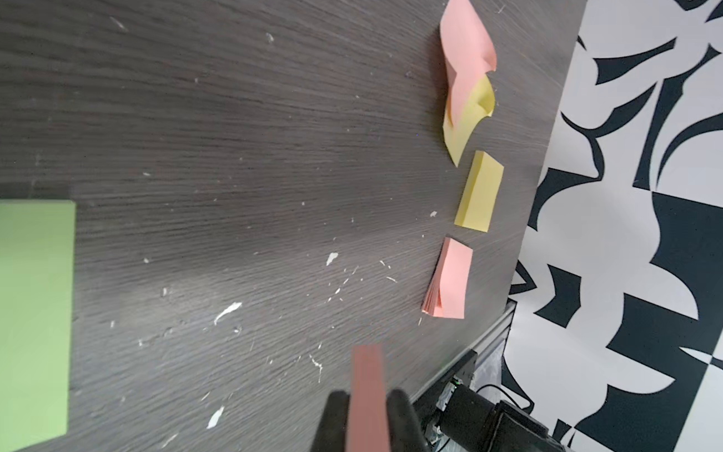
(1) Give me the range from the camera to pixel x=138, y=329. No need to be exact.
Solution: 16 centimetres
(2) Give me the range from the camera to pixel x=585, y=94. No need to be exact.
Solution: 65 centimetres
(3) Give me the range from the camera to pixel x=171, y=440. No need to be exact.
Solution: 19 centimetres
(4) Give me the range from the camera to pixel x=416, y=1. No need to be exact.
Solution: 24 centimetres
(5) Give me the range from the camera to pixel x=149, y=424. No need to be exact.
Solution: 17 centimetres
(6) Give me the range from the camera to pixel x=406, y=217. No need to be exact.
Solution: 31 centimetres
